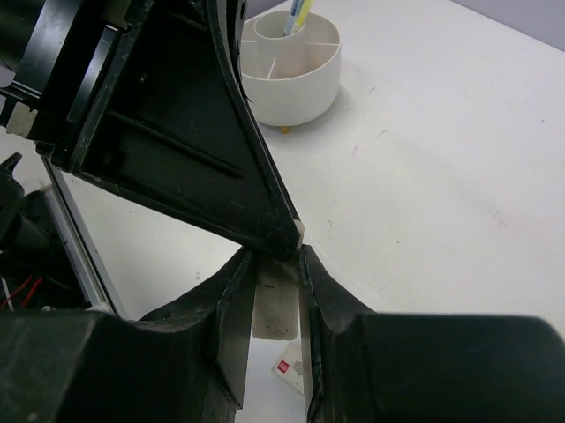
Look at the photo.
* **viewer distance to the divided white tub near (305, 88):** 41 cm
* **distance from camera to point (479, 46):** 54 cm
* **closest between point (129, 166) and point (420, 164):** point (129, 166)
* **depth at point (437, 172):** 42 cm
